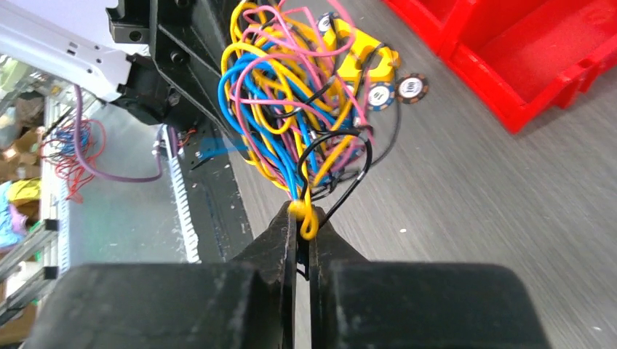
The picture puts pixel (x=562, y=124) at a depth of 301 mm.
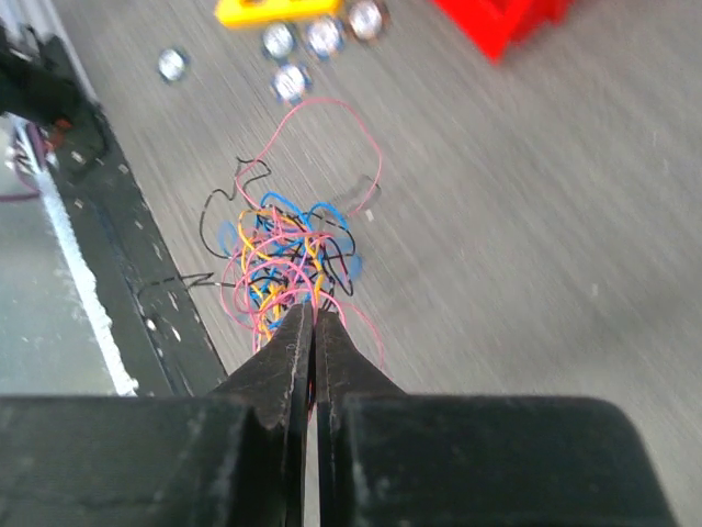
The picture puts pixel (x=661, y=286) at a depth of 316 mm.
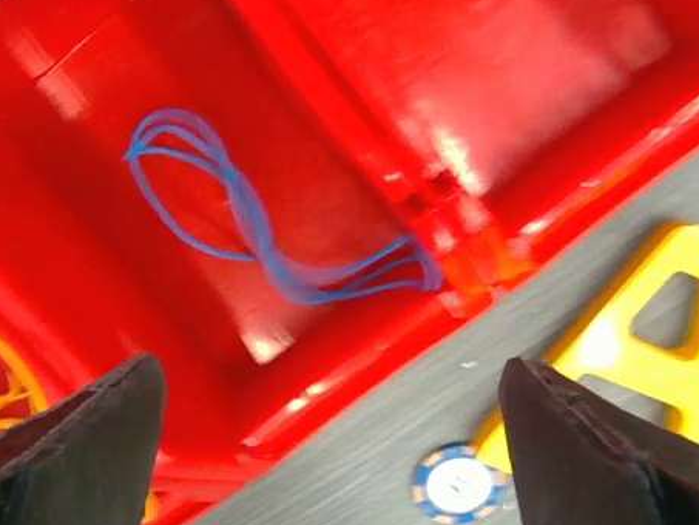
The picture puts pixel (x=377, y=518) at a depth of 301 mm.
